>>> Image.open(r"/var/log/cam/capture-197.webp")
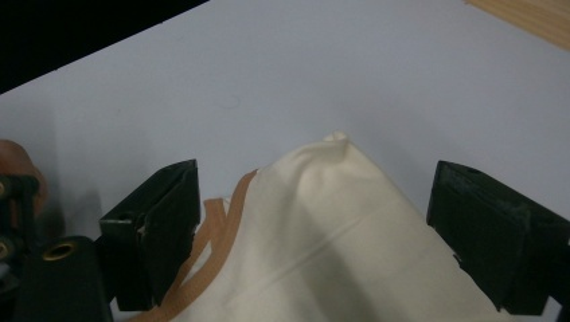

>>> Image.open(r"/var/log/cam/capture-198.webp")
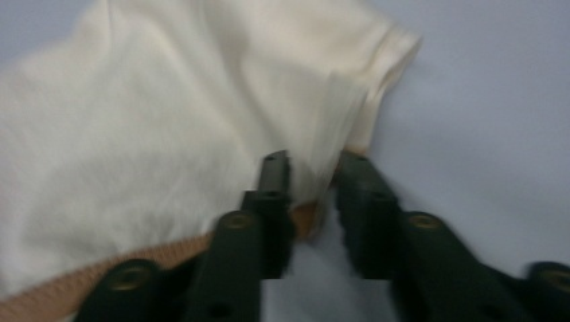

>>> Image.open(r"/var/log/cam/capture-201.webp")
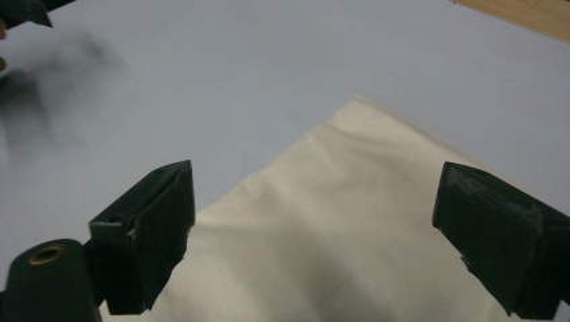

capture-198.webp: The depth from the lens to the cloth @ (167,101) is 12.9 cm.
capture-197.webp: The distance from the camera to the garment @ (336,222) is 17.3 cm.
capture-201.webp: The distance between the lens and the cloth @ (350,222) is 18.1 cm.
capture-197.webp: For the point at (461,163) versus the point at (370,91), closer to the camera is the point at (461,163).
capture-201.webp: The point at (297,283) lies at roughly 16.5 cm from the camera.
